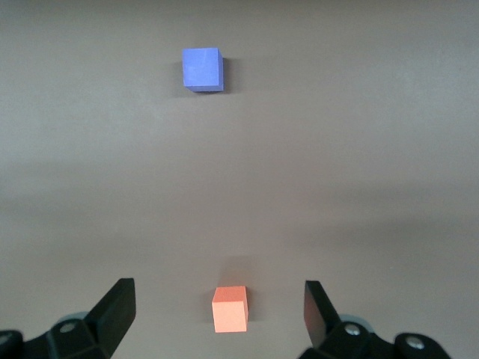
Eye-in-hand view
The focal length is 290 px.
Q: Find the true width of the purple block seen at (202, 69). Use inches.
A: 2.7
Q: distance the purple block seen at (202, 69) and the orange block seen at (230, 308)
Use inches.
A: 17.0
Q: The purple block seen at (202, 69) is how far from the camera? Use inches.
A: 18.7
Q: width of the orange block seen at (230, 308)? Use inches.
A: 2.7
